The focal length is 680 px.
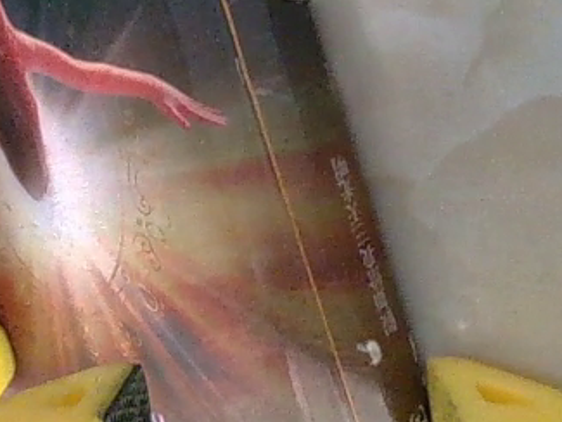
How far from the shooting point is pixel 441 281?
0.298 feet

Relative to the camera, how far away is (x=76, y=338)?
0.145 metres

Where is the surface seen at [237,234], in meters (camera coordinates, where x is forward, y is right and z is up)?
(0.102, -0.006, -0.003)

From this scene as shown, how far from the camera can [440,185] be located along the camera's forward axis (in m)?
0.086

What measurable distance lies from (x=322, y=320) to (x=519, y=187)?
3.3cm

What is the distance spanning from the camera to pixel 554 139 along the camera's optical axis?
0.242ft

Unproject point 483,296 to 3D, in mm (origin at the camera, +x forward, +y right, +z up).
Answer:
(87, 25, -11)

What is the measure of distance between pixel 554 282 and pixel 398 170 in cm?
2.3

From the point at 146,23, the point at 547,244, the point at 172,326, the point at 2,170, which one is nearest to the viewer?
the point at 547,244

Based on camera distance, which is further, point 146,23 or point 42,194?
point 42,194

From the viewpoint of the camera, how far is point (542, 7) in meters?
0.070

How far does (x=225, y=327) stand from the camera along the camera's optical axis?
111 mm

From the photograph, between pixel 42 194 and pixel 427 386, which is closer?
pixel 427 386

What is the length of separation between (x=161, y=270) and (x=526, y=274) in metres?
0.061

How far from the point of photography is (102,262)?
129 mm

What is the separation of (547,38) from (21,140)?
0.101 meters

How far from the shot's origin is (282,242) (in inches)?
3.81
